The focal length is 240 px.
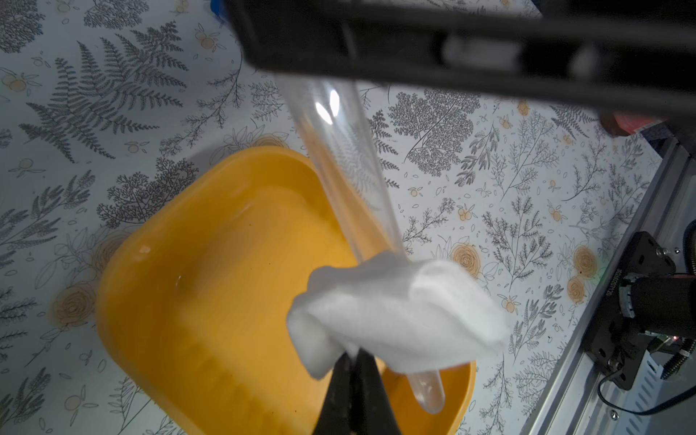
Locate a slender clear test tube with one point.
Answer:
(347, 161)

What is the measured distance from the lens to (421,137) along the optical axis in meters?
0.297

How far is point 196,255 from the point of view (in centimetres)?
20.8

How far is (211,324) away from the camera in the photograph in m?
0.203

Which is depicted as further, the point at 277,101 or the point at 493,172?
the point at 493,172

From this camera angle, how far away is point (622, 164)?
0.377 m

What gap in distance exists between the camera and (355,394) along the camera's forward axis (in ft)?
0.244

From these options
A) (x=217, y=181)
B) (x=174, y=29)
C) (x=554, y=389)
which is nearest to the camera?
(x=217, y=181)

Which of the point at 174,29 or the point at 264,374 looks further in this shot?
the point at 174,29

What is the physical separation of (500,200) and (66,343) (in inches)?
17.04

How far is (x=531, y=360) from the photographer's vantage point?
0.273 m

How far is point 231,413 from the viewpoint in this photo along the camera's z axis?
0.169 meters

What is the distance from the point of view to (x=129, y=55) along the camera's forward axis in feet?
0.766

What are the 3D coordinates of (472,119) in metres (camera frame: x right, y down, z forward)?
(0.160, -0.119, 0.322)

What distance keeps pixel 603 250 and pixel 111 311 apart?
518mm

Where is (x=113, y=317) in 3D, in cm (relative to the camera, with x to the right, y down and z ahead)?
(-14.0, 5.5, 14.3)

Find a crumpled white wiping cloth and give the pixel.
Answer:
(396, 313)

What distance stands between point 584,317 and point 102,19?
609 mm

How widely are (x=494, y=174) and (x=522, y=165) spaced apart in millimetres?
50
